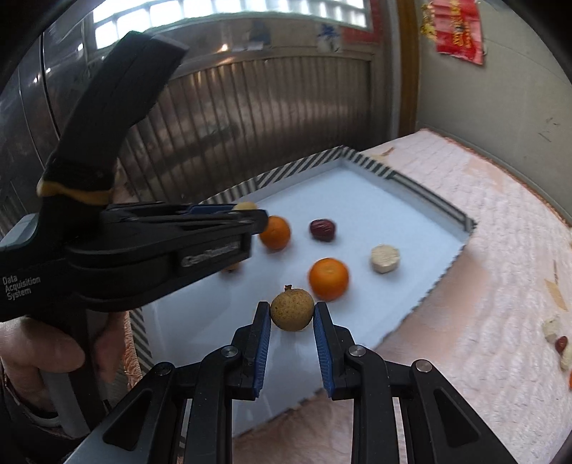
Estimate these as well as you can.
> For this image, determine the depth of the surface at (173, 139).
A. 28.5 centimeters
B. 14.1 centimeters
A
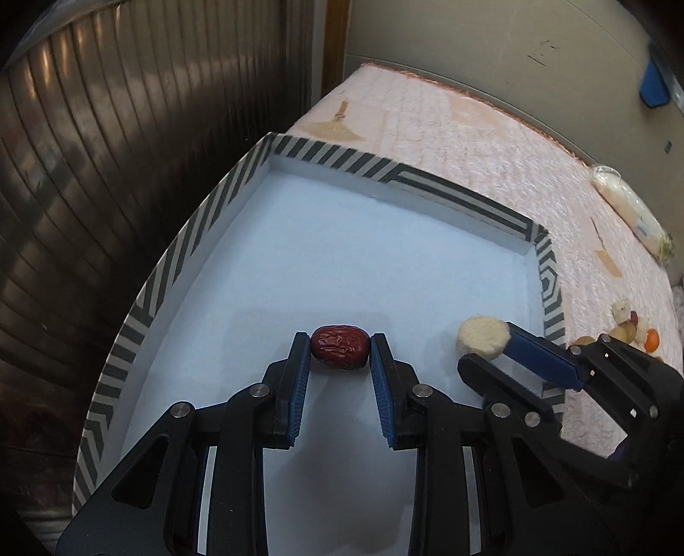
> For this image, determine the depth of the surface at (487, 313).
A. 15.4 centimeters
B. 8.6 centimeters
A
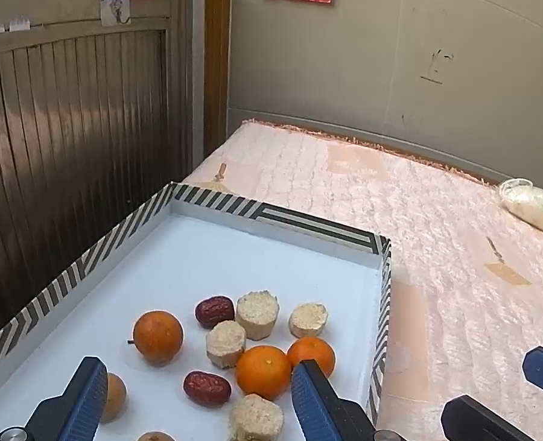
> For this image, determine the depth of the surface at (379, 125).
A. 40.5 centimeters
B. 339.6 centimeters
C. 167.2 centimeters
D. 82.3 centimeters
D
